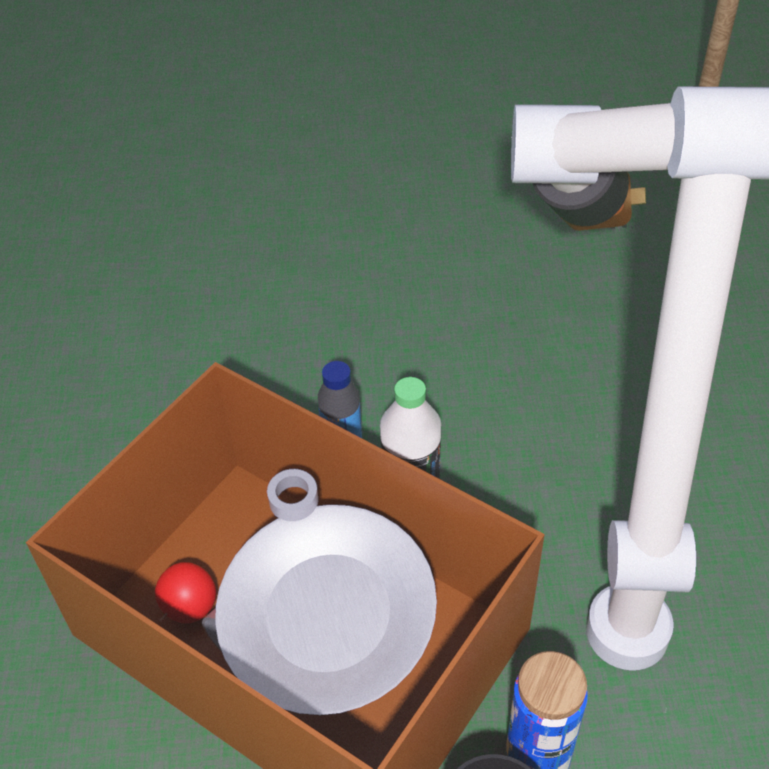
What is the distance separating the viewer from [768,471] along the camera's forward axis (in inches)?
46.62

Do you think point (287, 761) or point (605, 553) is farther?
point (605, 553)

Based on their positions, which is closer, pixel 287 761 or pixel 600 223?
pixel 287 761

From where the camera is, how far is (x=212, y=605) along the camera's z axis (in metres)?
1.060

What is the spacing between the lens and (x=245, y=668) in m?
0.946

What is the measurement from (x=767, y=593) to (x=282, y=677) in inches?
19.81

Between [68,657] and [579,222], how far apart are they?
0.652 meters

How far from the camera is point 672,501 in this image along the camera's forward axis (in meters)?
0.883

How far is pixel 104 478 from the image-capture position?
998 mm

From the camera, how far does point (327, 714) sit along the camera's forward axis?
39.63 inches

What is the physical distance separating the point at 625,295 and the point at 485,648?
0.609 metres

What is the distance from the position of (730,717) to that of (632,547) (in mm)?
217

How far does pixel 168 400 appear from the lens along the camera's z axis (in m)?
1.278

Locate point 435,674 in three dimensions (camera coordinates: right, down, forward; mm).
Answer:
(50, 281, 1031)

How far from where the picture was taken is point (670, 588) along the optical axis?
933 mm

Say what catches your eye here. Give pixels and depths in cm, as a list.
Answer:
- plate (326,610): 98.6 cm
- bottle (340,398): 113.5 cm

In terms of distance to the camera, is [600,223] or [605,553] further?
[605,553]

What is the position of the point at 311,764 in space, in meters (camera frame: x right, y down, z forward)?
(-0.060, 0.313, 0.875)
